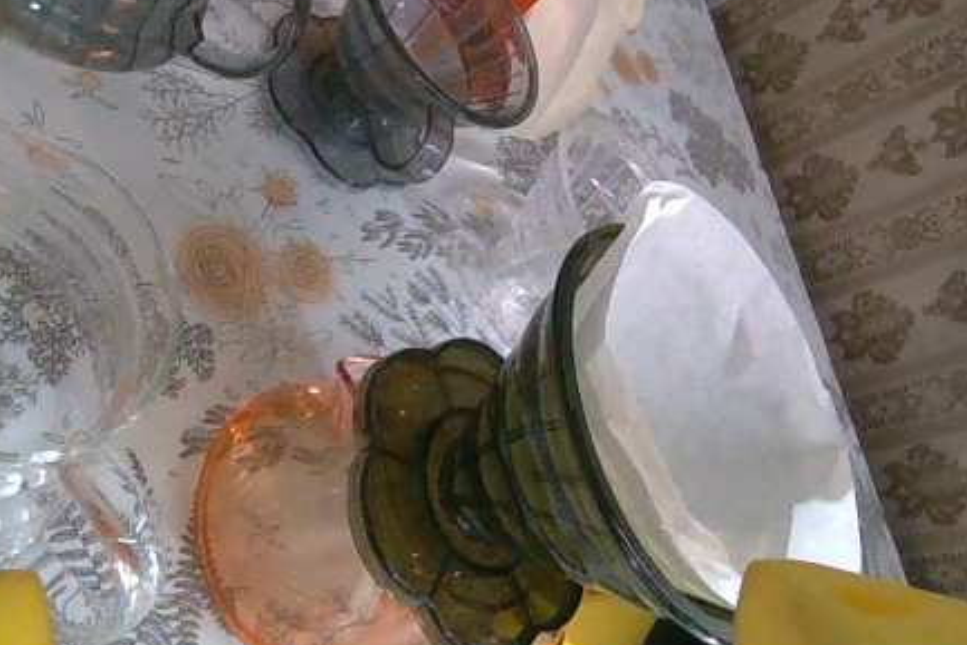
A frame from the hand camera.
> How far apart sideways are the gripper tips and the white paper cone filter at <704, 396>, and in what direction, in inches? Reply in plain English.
Estimate: 3.1 inches right.
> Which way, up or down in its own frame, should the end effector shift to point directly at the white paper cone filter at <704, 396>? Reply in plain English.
You'd move down.
